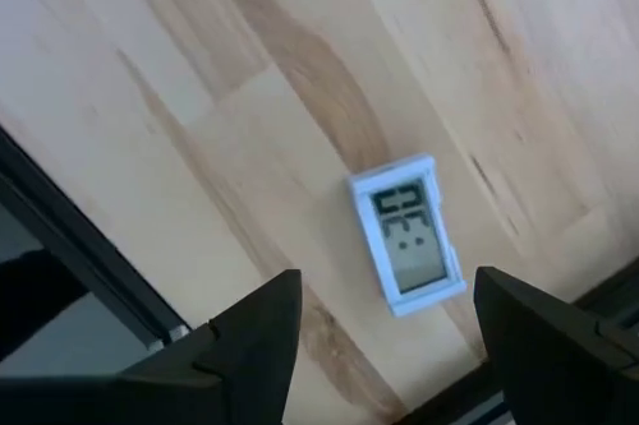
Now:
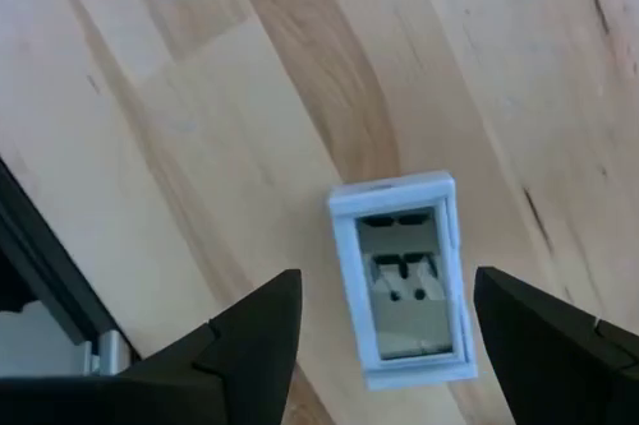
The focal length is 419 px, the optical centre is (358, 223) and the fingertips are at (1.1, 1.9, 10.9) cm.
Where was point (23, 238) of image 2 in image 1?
[95, 263]
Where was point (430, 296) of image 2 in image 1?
[426, 241]
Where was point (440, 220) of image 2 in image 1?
[426, 186]
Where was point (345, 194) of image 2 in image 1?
[362, 179]
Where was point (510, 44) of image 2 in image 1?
[449, 65]
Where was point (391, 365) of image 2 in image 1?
[409, 296]
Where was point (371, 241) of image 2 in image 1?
[381, 209]
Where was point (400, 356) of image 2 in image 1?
[413, 288]
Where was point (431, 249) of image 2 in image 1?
[422, 207]
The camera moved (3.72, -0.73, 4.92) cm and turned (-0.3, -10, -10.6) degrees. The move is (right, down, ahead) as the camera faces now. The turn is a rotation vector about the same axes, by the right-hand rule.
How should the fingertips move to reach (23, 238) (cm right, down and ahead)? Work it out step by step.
In image 1: (95, 263)
Lens distortion: small
Without the rotation = (95, 263) rotated by (0.3, 10, 10.6) degrees = (185, 219)
Disparity in x = 185 - 23 = 162 px
Pixels from centre = 185 - 358 = -173 px
Depth = (focal length · move right - pixels from centre · move ahead) / disparity = (419 · 3.72 - (-173) · 4.92) / 162 = (1558.68 - (-851.16)) / 162 = 2409.84 / 162 = 14.9 cm
Right of the camera ≈ -12.1 cm
Down from the camera ≈ 0.5 cm
Offset = (right, down, depth) - fingertips = (-12.1, 0.5, 14.9) - (1.1, 1.9, 10.9) = (-13.2, -1.4, 4.0) cm
Would the fingertips close on that exact spot? no
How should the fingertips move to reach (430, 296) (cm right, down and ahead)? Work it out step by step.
In image 1: (426, 241)
Lens distortion: small
Without the rotation = (426, 241) rotated by (0.3, 10, 10.6) degrees = (499, 259)
Disparity in x = 499 - 430 = 69 px
Pixels from centre = 499 - 358 = 141 px
Depth = (focal length · move right - pixels from centre · move ahead) / disparity = (419 · 3.72 - 141 · 4.92) / 69 = (1558.68 - 693.72) / 69 = 864.96 / 69 = 12.5 cm
Right of the camera = (x - centre x) · depth / focal length = (430 - 358) · 12.5 / 419 = 2.1 cm
Down from the camera = (y - centre y) · depth / focal length = (296 - 223) · 12.5 / 419 = 2.2 cm
Offset = (right, down, depth) - fingertips = (2.1, 2.2, 12.5) - (1.1, 1.9, 10.9) = (1.0, 0.3, 1.6) cm
Would the fingertips close on that exact spot? maybe
